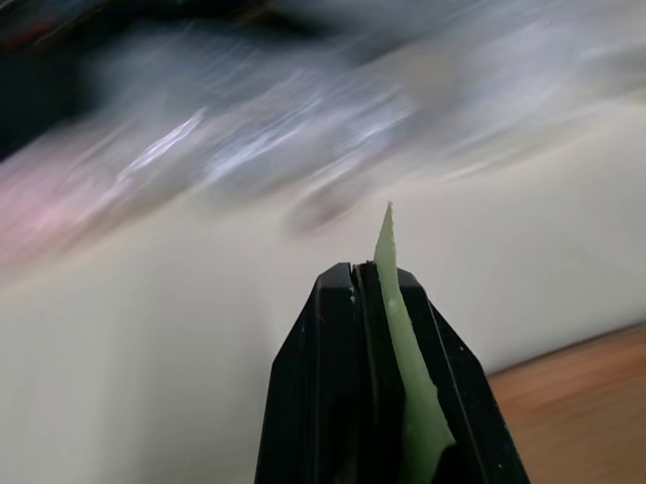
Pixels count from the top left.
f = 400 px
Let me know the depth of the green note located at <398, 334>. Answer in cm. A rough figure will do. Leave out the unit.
7

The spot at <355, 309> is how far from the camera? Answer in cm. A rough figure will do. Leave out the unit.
7

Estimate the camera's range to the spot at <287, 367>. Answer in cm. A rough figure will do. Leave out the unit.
7

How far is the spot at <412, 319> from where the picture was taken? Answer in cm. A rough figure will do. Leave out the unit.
7

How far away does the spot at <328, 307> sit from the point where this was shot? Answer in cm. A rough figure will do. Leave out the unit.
7

